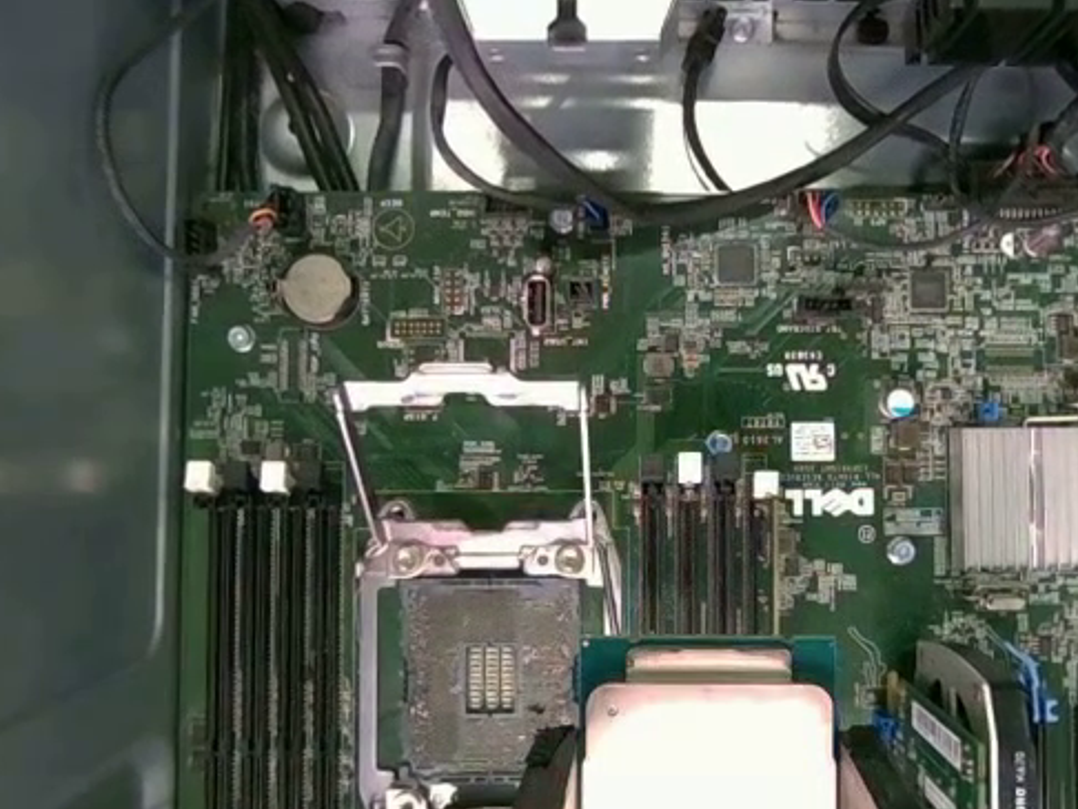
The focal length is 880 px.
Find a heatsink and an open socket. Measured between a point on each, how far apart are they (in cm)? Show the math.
Heatsink: pixel (1032, 497), depth ≈ 25.6 cm
Open socket: pixel (480, 677), depth ≈ 25.5 cm
Offset in the image plane ≈ 16.9 cm
Depth offset = 25.6 − 25.5 = 0.1 cm
Distance = √(offset in the image plane² + depth offset²) = √(16.9² + 0.1²) = 16.9 cm
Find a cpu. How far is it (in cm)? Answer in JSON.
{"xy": [704, 772], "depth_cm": 14.7}
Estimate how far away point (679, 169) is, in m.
0.278
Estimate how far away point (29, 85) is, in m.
0.192
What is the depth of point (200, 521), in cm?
25.5
